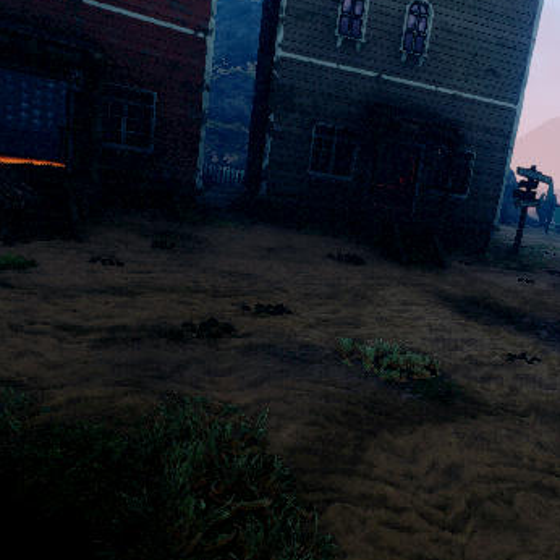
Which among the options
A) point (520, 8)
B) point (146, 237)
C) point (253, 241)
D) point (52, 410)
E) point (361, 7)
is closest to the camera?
point (52, 410)

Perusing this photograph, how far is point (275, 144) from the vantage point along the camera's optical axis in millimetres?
15498

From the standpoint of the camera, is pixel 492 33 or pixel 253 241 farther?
pixel 492 33

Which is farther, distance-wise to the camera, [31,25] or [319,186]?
[319,186]

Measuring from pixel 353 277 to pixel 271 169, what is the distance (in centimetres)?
626

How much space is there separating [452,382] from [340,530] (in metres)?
2.68

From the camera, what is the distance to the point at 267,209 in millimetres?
16022

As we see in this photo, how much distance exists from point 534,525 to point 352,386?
216 centimetres

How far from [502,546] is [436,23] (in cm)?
1572

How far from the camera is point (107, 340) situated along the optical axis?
18.6 ft

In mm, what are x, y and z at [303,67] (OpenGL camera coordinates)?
(747, 6120, -15086)

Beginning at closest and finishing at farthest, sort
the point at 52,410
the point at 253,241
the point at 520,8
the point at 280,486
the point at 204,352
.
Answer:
the point at 280,486
the point at 52,410
the point at 204,352
the point at 253,241
the point at 520,8

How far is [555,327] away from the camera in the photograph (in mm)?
8358

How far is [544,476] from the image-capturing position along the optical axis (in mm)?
3733

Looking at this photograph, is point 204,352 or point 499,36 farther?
point 499,36

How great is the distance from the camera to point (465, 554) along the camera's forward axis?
9.71 feet

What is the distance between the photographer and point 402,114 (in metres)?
13.9

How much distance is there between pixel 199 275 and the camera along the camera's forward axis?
29.8ft

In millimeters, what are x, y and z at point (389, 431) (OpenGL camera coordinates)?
(927, -1276, -4258)

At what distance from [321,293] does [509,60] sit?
11.9 m

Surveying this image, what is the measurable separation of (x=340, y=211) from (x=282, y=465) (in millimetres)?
13135

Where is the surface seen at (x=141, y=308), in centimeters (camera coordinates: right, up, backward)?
(-167, -36, -690)

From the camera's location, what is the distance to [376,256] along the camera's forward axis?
13.6 m
